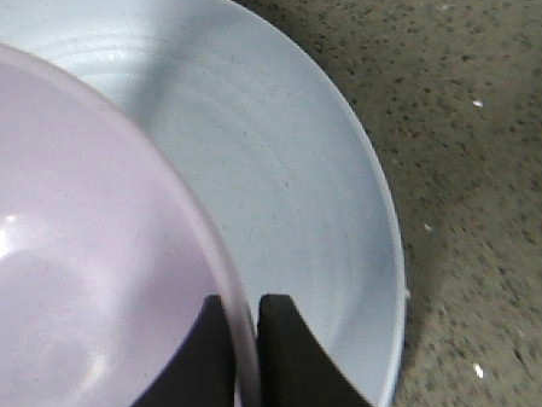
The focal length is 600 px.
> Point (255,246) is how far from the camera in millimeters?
~221 millimetres
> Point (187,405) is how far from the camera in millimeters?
~77 millimetres
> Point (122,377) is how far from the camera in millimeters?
~150 millimetres
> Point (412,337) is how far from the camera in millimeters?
~222 millimetres
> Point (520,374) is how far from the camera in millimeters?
~218 millimetres
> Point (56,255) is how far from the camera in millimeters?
~154 millimetres
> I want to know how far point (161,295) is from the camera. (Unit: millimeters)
~144 millimetres
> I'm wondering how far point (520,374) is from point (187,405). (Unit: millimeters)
~176 millimetres
